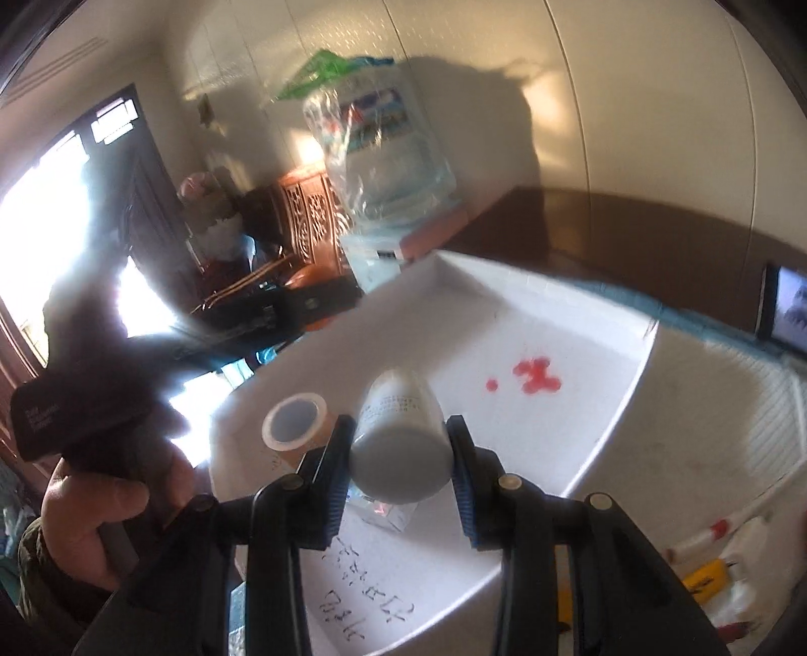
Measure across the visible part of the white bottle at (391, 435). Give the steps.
True size ≈ 3.0 cm
Edge pixels: (354, 435), (448, 435)
Apparent size = 448 - 354 = 94 px
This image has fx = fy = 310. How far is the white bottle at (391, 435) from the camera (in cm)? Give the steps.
Distance = focal length · true size / apparent size = 310 · 3.0 / 94 = 9.9 cm
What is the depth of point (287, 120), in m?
0.97
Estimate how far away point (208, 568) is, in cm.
4.6
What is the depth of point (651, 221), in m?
0.34
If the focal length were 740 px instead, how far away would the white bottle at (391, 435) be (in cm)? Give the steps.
Distance = focal length · true size / apparent size = 740 · 3.0 / 94 = 23.6 cm
